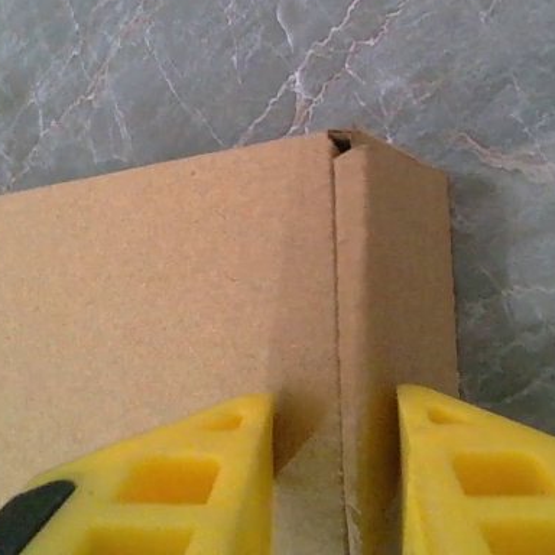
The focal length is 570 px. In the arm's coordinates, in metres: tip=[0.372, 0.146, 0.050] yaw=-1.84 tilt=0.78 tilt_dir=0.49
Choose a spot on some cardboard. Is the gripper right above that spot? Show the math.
Cardboard: at (54, 323)
Where the gripper would land: (336, 415)
Gap right in the image ≈ -0.069 m
Gap up in the image ≈ 0.011 m
Image right, in the arm's axes = (cos(yaw), sin(yaw)) = (cos(-1.84), sin(-1.84)) = (-0.266, -0.964)
Image up, in the arm's axes = (-sin(yaw), cos(yaw)) = (0.964, -0.266)
Move = gap right × image right + gap up × image up = -0.069 × (-0.266, -0.964) + 0.011 × (0.964, -0.266) = (0.029, 0.064) m
Target = tip + move = (0.372, 0.146) + (0.029, 0.064) = (0.401, 0.210) m
Length of the move = √(0.029² + 0.064²) = 0.070 m
Lined up (within 0.02 m)? 0.070 ≥ 0.02, so no
